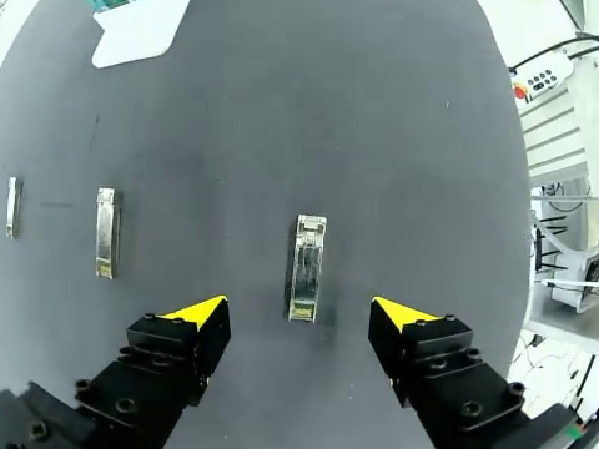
**Kindly provide the distance between point (102, 216) and point (252, 155). Give it in cm. Leave out the unit.**
10.5

**Estimate the camera's range to point (363, 277). Give it in cm. Leave out the unit.**
14.1

**How far away from the viewer does point (102, 216) sit? Give it in cm. Leave out the unit.**
13.3

**What distance separates point (348, 45) from the camera? Give it in cm. Leave out the unit.**
14.6

**Tell me how far it is between point (491, 304) and point (338, 59). Give it in cm. Leave out the unit.**
19.8

